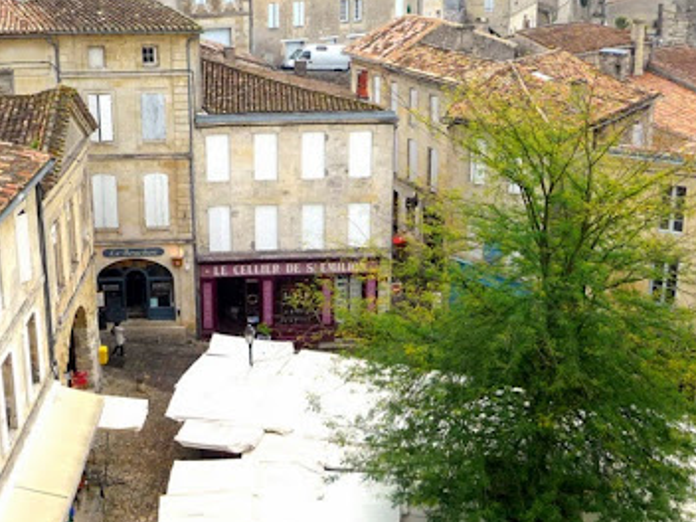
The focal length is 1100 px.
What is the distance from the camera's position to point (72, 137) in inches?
915

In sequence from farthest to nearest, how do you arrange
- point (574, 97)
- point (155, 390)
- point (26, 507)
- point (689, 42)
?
point (689, 42)
point (155, 390)
point (574, 97)
point (26, 507)

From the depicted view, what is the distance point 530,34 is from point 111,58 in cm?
2304

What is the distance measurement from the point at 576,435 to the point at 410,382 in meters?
2.84

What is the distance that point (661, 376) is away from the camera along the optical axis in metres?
16.8

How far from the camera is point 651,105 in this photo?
3247 centimetres

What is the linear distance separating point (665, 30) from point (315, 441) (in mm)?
46027

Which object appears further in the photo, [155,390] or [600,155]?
[155,390]

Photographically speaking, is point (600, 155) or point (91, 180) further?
point (91, 180)

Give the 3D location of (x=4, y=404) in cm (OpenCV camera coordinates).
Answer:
(-546, 229, 1724)

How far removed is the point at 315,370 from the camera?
23.2 m

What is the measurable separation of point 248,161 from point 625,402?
1531 centimetres

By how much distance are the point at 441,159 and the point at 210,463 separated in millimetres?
16084

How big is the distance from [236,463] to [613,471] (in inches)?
259

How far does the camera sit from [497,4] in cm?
6904

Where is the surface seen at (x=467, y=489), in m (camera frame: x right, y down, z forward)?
(1.74, 3.35, 16.41)

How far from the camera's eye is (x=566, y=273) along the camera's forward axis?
17.1 m

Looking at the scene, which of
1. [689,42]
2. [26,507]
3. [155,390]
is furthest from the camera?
[689,42]

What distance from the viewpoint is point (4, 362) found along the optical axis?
1716 cm

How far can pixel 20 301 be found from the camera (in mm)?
17876

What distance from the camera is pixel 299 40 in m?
53.8

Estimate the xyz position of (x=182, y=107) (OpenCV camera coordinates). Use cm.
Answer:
(-443, -412, 2922)

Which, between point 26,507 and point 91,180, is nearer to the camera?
point 26,507
